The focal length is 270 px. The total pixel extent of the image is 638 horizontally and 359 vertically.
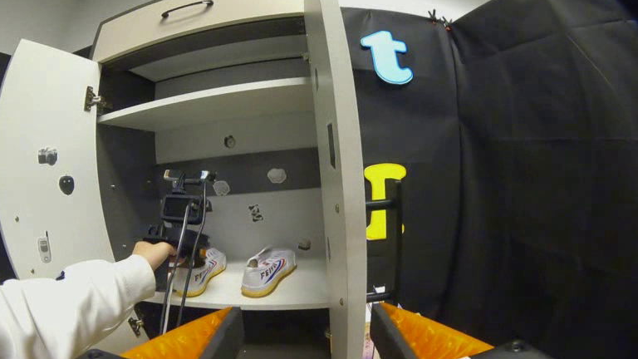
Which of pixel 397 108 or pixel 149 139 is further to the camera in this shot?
pixel 397 108

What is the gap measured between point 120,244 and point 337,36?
0.613 metres

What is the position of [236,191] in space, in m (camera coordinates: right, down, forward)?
(-0.223, 0.036, 0.694)

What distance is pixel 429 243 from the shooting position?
3.232 feet

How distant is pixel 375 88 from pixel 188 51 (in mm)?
673

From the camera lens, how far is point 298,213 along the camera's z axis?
0.704 m

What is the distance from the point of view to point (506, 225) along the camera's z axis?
766 millimetres

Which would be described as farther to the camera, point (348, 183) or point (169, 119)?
point (169, 119)

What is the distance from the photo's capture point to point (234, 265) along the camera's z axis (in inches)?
25.27

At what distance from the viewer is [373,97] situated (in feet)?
3.059

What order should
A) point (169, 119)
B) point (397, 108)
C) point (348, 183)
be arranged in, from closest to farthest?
point (348, 183), point (169, 119), point (397, 108)

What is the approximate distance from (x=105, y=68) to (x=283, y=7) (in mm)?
417

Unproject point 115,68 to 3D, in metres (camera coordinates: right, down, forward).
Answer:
(-0.466, -0.305, 0.436)

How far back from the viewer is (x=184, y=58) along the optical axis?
1.732 feet

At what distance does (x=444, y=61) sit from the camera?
0.948 m

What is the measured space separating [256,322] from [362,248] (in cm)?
61.6

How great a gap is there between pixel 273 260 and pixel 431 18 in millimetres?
1294

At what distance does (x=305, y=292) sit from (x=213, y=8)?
673 millimetres

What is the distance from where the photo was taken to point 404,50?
0.929 metres

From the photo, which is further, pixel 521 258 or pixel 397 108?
pixel 397 108

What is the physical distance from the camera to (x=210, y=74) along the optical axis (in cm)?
65.6

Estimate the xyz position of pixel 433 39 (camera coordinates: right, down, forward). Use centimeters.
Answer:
(51.1, -69.8, 94.3)

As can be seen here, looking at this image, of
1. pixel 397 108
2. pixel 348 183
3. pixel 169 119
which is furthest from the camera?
pixel 397 108
